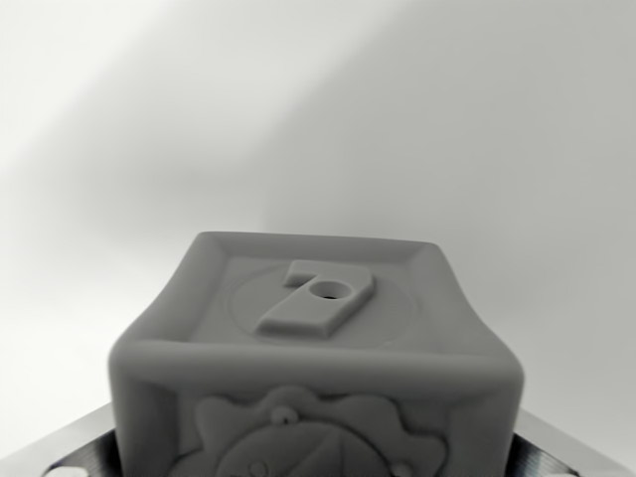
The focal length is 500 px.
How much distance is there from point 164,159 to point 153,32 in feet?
0.099

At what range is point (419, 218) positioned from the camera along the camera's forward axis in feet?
0.439

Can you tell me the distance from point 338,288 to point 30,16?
0.099 meters

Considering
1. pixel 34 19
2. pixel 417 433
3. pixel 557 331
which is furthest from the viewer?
pixel 557 331

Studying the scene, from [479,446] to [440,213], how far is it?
0.067 meters

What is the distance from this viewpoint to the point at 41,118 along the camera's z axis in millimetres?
126

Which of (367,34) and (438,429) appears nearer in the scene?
(438,429)

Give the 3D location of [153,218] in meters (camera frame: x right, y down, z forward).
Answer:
(-0.046, -0.006, 0.134)

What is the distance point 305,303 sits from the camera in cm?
8.6

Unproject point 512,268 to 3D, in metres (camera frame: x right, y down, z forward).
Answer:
(0.051, 0.008, 0.138)

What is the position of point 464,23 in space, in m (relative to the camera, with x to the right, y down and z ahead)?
(0.033, -0.051, 0.120)

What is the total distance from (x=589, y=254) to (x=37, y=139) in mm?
147

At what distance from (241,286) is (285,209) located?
0.139 feet

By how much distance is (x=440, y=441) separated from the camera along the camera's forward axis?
0.255 feet

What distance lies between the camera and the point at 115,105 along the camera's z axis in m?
0.126

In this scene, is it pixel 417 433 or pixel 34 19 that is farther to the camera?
pixel 34 19

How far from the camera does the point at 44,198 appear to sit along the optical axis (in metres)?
0.132

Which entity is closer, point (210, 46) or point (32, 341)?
point (210, 46)

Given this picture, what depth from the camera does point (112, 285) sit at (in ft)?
0.458

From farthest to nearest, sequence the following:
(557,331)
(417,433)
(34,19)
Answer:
1. (557,331)
2. (34,19)
3. (417,433)

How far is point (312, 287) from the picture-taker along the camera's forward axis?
0.303 ft

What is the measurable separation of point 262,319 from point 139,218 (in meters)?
0.068

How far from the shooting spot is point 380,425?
0.248ft
